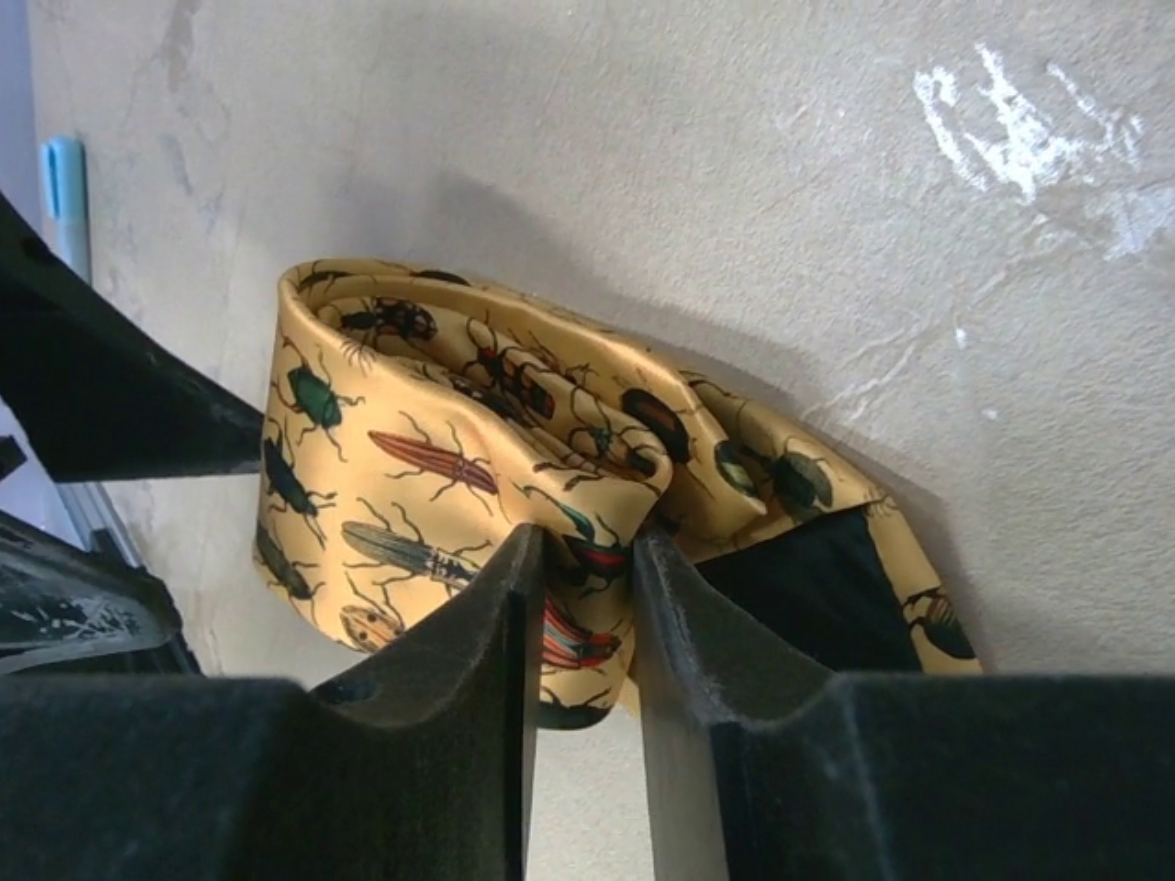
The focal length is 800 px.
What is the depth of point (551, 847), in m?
0.212
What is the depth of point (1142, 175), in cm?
9.6
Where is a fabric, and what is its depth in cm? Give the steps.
Position in the image: (476, 417)
Edge pixels: (541, 697), (673, 366)
Size in pixels = sqrt((673 - 541)^2 + (697 - 366)^2) = 356 px
Actual size ≈ 6.6 cm
Distance from the camera = focal length * actual size / size in pixels = 800 * 6.6 / 356 = 14.8 cm
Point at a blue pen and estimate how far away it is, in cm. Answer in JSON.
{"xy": [59, 151], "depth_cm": 44.1}
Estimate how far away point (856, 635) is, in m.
0.127
